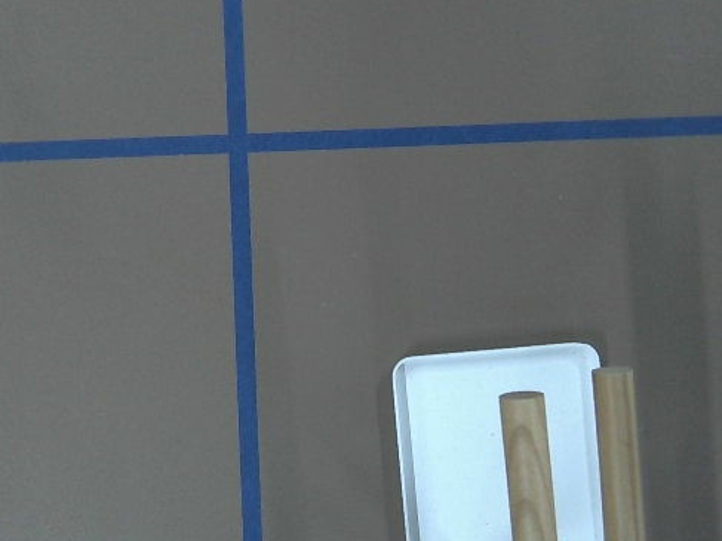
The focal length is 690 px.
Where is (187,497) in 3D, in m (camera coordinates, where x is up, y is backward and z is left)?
(-0.118, -0.354, 0.090)

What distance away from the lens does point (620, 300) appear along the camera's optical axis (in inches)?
14.16

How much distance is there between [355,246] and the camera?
0.357 m

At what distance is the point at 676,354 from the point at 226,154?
0.255 metres

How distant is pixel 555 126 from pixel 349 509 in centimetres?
22.5

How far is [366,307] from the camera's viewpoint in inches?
14.07

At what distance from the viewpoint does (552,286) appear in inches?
14.14

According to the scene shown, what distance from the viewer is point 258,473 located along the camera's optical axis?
355 millimetres

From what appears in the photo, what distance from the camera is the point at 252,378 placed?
0.356 metres

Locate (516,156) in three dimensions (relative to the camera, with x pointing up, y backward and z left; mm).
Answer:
(59, -359, -80)

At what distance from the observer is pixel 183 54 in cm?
35.7

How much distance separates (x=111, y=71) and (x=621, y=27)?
0.869 ft

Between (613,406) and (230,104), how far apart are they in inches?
9.20

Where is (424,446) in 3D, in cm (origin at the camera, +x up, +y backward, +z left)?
(-9.1, -35.6, -3.3)

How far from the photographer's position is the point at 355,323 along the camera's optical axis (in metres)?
0.357

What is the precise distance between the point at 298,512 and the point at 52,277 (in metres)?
0.176

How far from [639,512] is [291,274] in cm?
19.2

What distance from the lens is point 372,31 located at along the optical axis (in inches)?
14.11
